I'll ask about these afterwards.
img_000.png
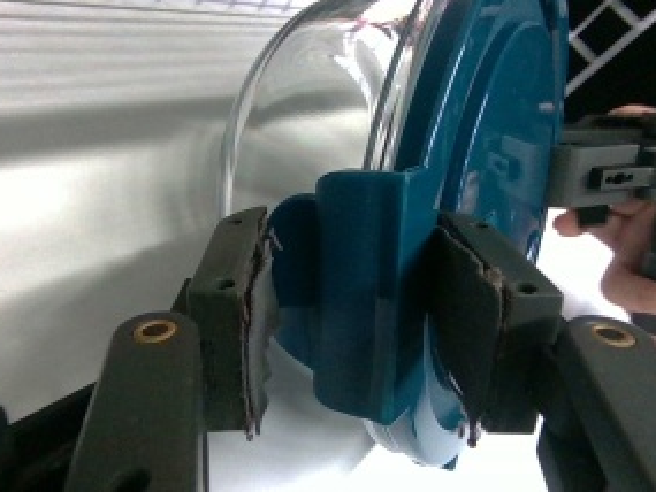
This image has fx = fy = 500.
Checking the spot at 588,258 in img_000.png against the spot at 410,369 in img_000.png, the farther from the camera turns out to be the spot at 588,258 in img_000.png.
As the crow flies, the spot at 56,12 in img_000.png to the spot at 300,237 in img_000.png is 16.6 centimetres.
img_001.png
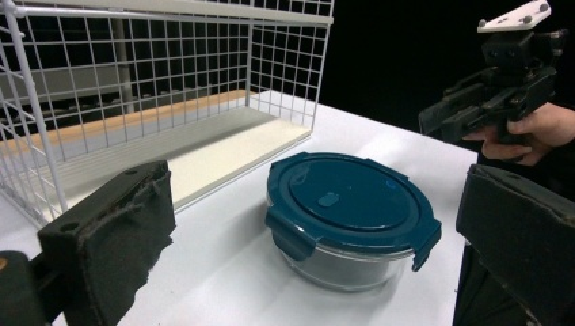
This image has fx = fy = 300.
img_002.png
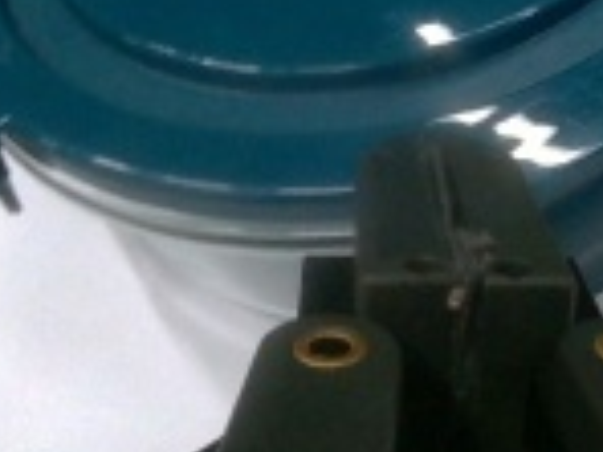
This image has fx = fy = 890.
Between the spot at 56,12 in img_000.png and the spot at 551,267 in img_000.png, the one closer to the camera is the spot at 56,12 in img_000.png.
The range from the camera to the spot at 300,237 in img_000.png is 10.3 centimetres.
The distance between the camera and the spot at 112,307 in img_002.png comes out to 18.7 centimetres.
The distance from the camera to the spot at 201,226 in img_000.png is 17.8 centimetres.
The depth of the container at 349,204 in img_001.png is 24.7 centimetres.
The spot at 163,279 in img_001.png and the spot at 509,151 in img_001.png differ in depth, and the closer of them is the spot at 163,279 in img_001.png.
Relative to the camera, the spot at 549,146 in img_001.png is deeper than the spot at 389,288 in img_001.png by 8.8 centimetres.
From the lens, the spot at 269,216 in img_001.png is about 23.1 centimetres away.
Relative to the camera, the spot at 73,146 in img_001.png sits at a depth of 39.0 centimetres.
